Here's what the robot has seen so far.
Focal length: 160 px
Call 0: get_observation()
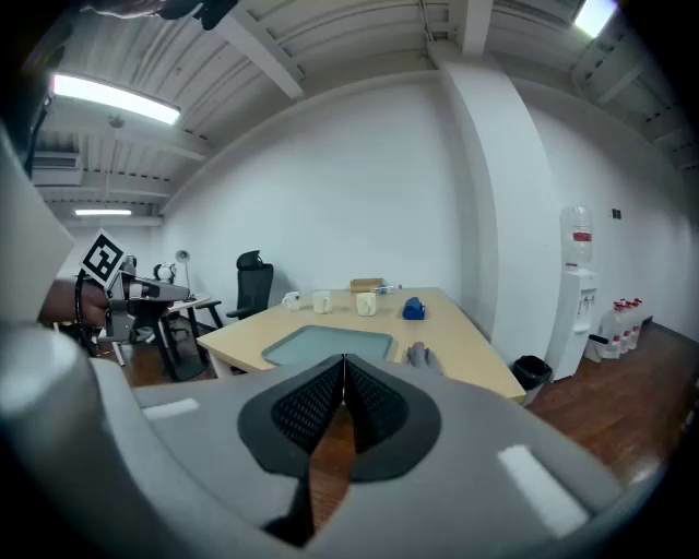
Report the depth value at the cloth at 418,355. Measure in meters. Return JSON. {"value_m": 0.35}
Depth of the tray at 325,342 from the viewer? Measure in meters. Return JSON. {"value_m": 0.50}
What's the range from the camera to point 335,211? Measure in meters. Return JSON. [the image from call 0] {"value_m": 1.29}
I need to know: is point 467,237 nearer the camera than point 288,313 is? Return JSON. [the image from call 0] {"value": false}
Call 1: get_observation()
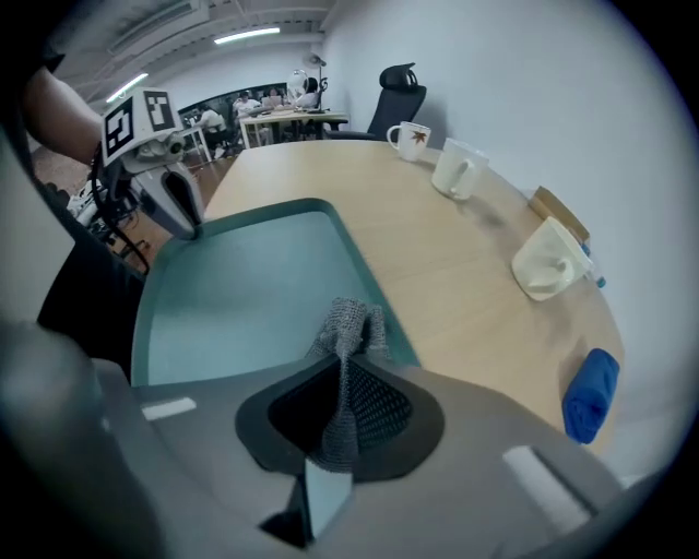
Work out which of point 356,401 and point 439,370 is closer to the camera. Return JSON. {"value": "point 356,401"}
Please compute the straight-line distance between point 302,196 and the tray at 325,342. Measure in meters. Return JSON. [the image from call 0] {"value_m": 1.30}
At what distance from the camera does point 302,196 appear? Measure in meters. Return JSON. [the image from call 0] {"value_m": 1.36}
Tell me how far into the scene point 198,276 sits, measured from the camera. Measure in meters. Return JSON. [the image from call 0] {"value_m": 2.09}
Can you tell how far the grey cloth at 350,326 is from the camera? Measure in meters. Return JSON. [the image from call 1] {"value_m": 0.12}
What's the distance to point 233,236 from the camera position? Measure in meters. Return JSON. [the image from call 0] {"value_m": 1.69}
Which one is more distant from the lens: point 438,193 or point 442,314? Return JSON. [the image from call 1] {"value": "point 438,193"}
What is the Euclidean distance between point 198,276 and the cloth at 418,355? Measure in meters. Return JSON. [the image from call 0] {"value_m": 3.09}
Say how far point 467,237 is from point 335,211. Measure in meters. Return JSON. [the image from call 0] {"value_m": 1.03}
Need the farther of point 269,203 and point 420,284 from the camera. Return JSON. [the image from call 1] {"value": "point 269,203"}
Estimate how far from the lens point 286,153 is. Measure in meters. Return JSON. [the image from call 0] {"value_m": 1.35}
